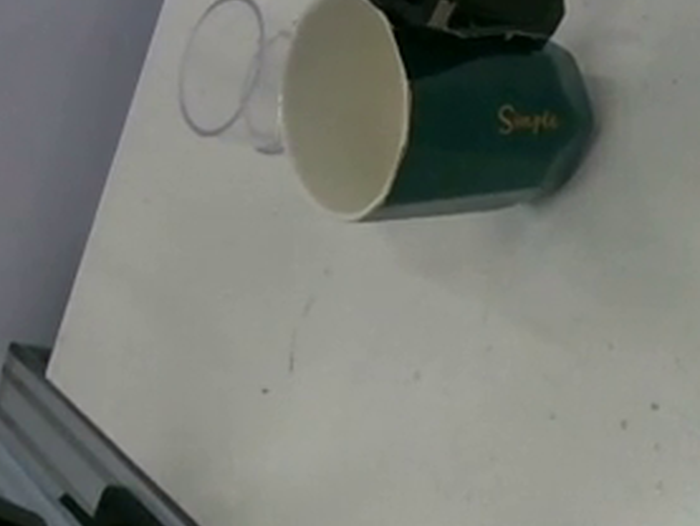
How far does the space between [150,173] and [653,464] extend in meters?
0.441

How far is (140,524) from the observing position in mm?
607

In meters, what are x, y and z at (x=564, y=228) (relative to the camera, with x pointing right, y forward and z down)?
(0.094, 0.436, -0.015)

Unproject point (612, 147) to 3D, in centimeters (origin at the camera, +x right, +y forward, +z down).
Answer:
(11.2, 42.6, -4.9)

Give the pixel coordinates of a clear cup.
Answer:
(228, 67)

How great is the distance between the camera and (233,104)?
476 mm

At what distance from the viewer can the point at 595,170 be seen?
43.0 centimetres

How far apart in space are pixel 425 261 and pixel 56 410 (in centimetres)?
35.6

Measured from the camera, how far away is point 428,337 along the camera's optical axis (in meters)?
0.484

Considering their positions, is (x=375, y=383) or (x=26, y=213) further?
(x=26, y=213)

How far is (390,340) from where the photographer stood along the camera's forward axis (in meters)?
0.504

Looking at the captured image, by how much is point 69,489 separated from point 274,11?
0.345 metres

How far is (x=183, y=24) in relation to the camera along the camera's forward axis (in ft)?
2.349

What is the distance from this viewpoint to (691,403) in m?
0.370

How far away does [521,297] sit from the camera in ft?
1.461

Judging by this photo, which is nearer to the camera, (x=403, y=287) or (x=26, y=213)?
(x=403, y=287)

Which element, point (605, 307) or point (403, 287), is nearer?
point (605, 307)

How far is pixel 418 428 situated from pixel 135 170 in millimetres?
338
